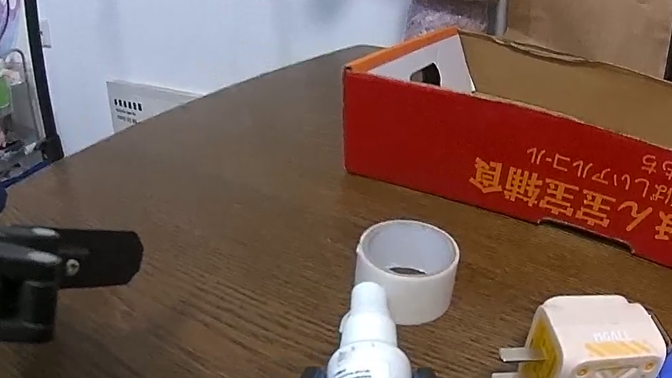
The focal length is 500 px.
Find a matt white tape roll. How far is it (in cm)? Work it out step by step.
Position in the image: (406, 256)
Edges: (356, 262), (454, 281)
Span in pixels = sqrt((454 - 356)**2 + (281 - 262)**2) = 100 px
True span ~ 4.2 cm
Distance from the camera = focal length * true span / span in pixels = 500 * 4.2 / 100 = 21.0 cm
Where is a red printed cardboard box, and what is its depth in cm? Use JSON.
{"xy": [663, 168], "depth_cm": 22.8}
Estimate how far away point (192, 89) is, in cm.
96.5
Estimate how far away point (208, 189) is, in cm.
30.7
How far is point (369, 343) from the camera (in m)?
0.142
